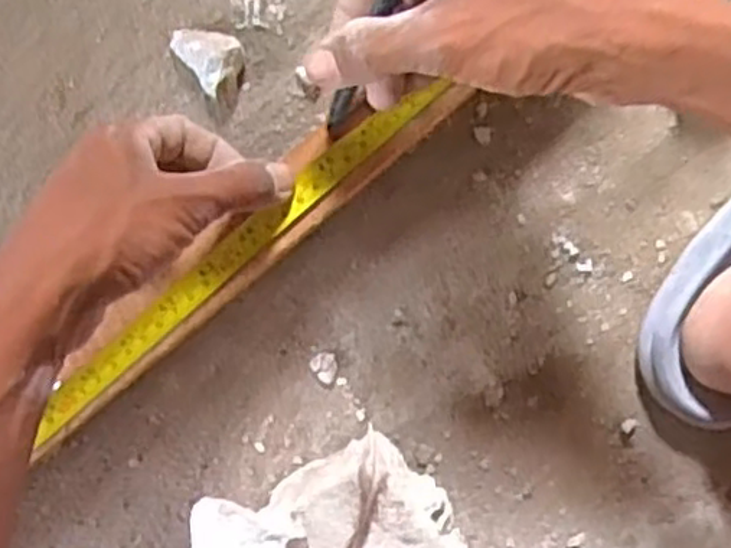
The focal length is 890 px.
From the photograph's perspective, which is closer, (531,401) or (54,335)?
(54,335)

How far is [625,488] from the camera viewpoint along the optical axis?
49.3 cm

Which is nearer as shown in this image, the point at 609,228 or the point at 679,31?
the point at 679,31

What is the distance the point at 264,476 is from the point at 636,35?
0.30 meters

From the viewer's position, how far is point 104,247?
1.122 ft

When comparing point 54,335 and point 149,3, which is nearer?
point 54,335

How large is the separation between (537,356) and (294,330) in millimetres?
134

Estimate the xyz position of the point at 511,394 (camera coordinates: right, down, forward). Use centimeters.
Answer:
(8.0, 6.6, 49.4)

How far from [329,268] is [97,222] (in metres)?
0.17

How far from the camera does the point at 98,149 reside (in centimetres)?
37.0

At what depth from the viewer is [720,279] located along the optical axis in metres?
0.46

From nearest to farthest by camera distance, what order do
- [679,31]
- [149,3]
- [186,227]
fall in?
[679,31], [186,227], [149,3]

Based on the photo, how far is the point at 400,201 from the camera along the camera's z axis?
49.4 cm

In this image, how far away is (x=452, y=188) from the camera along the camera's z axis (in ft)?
1.62

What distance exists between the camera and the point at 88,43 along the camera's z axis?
480mm

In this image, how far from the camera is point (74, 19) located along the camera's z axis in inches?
18.84

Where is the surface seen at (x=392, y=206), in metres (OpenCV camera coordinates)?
(0.015, -0.037, 0.493)

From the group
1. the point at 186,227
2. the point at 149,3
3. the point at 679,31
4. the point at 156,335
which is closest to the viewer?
the point at 679,31

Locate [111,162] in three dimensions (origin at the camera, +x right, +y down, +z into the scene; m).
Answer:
(-0.106, -0.047, 0.368)

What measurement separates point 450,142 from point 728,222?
0.494ft

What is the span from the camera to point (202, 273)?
0.42 metres

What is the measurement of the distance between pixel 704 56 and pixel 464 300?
0.720 ft

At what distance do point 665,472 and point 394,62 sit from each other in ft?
0.92
